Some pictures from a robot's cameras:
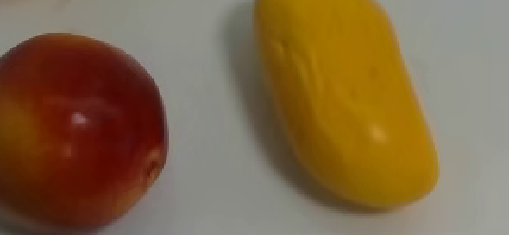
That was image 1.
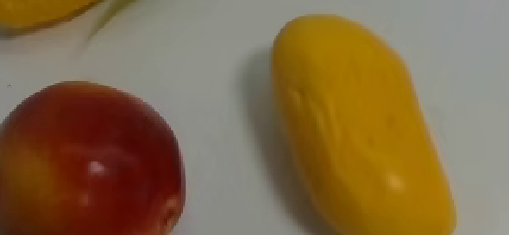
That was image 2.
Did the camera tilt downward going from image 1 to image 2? no
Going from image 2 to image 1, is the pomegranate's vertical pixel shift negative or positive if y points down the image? negative
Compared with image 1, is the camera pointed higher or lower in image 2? higher
